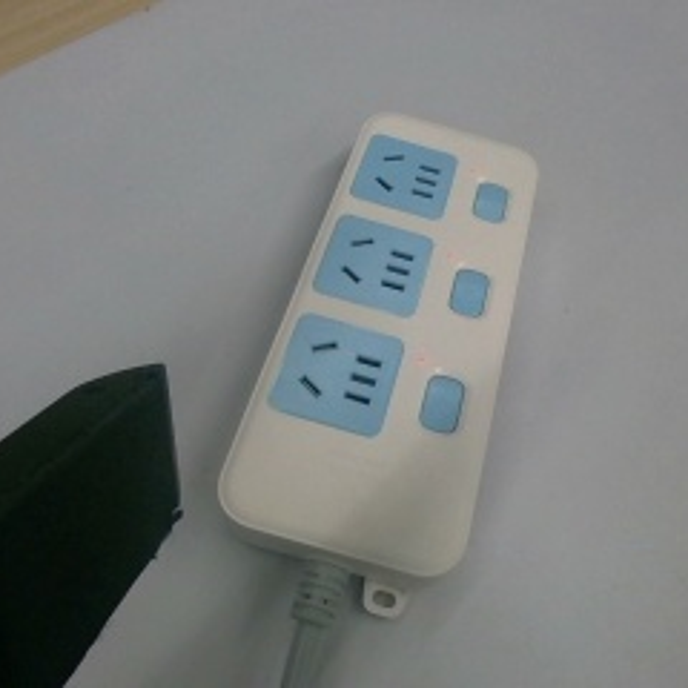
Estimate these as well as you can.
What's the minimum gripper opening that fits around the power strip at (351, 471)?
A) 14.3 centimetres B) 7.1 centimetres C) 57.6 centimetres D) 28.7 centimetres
B
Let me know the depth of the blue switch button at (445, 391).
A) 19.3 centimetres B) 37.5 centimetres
A
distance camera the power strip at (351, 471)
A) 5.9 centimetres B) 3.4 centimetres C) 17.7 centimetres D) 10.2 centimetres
C
